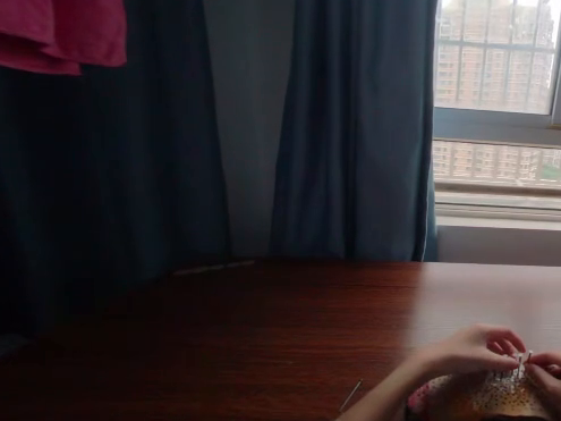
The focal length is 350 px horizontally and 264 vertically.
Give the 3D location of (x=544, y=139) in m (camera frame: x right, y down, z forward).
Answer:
(0.665, -0.253, 0.813)

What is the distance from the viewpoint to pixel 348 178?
2.834 ft

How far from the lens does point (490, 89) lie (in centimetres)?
137.2

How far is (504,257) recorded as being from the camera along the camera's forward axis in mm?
994

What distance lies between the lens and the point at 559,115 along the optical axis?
0.764 metres

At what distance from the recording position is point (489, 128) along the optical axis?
2.853 feet

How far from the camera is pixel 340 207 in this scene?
2.936 feet

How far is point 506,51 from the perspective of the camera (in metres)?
1.251

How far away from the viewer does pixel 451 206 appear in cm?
105.3

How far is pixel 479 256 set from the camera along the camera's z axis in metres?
1.008
